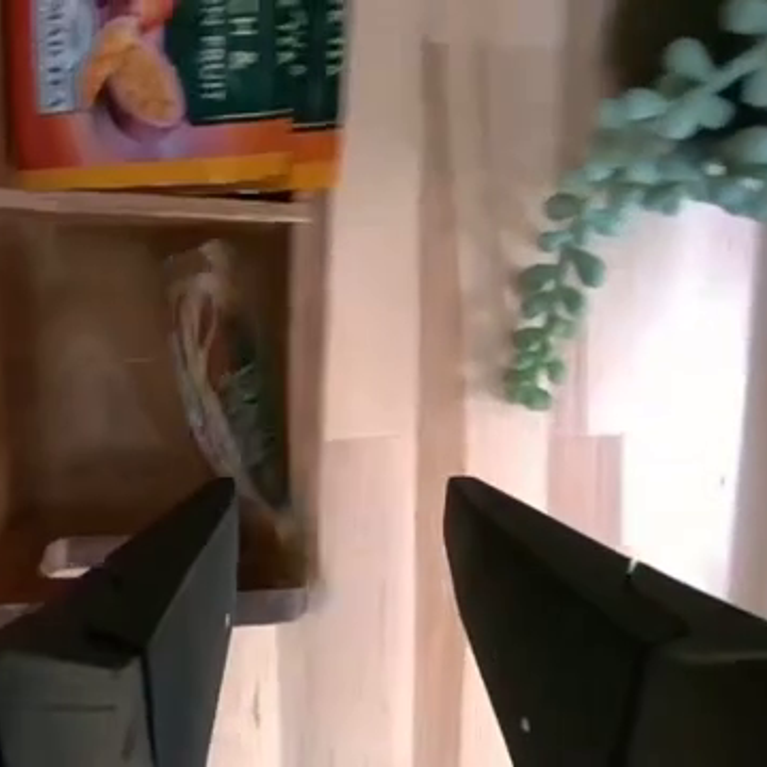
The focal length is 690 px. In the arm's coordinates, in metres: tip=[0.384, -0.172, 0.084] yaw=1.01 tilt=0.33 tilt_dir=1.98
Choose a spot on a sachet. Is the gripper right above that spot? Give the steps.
Sachet: pixel (229, 405)
Going straight down, the gripper lands at: (303, 456)
Gap right in the picture ~ -0.016 m
Gap up in the picture ~ 0.010 m
Picture right, in the arm's axes = (cos(yaw), sin(yaw)) = (cos(1.01), sin(1.01)) = (0.532, 0.847)
Picture up, in the arm's axes = (-sin(yaw), cos(yaw)) = (-0.847, 0.532)
Move = gap right * picture right + gap up * picture up = -0.016 * (0.532, 0.847) + 0.010 * (-0.847, 0.532) = (-0.017, -0.008) m
Target = tip + move = (0.384, -0.172) + (-0.017, -0.008) = (0.367, -0.180) m
Length of the move = sqrt((-0.017)**2 + (-0.008)**2) = 0.019 m
Lined up (within 0.02 m)? 0.019 < 0.02, so yes
